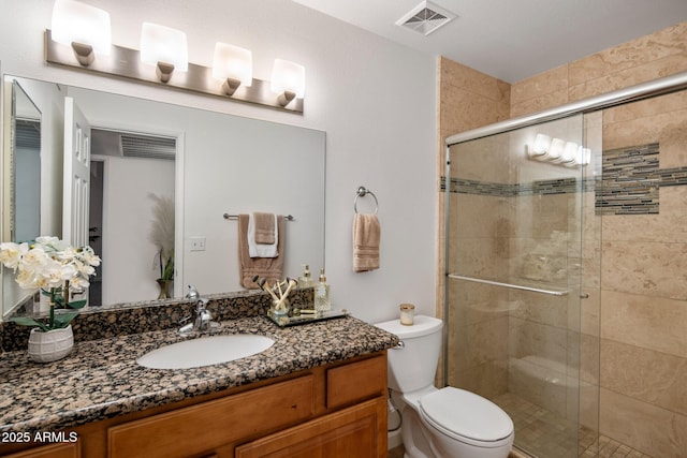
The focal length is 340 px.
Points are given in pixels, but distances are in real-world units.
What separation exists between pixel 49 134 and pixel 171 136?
1.27ft

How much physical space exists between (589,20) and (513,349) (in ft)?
6.25

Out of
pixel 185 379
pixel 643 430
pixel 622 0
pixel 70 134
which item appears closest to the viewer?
pixel 185 379

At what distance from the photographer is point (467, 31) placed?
1938 mm

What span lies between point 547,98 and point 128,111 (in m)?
2.60

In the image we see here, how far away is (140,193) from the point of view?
1355 millimetres

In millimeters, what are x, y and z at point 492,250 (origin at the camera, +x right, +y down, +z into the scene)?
(944, 136, 2186)

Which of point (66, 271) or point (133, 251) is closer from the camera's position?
point (66, 271)

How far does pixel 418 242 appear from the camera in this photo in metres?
2.16

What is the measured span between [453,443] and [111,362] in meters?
1.36

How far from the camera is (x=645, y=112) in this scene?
2004 mm

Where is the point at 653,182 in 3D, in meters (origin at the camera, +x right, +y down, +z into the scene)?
(1.77, -0.26, 1.96)

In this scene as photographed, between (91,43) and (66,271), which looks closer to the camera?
(66,271)

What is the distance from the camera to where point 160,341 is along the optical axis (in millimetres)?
1243

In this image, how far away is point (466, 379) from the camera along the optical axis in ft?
7.47

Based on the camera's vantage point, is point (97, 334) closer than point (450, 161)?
Yes

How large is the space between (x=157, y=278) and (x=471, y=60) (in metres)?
2.26

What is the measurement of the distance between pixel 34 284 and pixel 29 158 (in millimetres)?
463

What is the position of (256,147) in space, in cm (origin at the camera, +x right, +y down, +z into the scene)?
(-41, -38, 160)

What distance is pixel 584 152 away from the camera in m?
1.73

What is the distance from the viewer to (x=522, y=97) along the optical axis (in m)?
2.62

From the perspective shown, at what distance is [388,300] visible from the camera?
6.65 ft

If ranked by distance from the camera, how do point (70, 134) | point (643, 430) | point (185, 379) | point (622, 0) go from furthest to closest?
point (643, 430) > point (622, 0) > point (70, 134) > point (185, 379)
